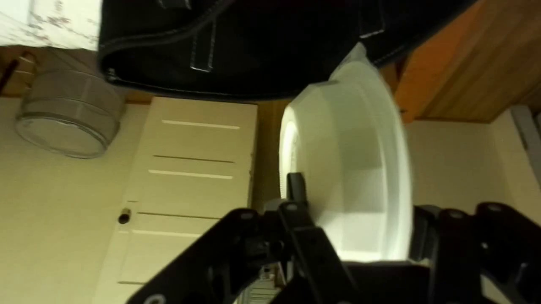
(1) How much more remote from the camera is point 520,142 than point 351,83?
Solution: 1.72 m.
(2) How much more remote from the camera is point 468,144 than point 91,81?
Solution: 0.38 m.
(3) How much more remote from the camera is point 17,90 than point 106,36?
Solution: 1.75 m.
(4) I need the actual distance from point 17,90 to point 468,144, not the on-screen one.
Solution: 3.05 m.
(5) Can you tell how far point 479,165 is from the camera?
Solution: 2.01 m.
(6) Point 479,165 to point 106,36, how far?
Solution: 2.28 m.
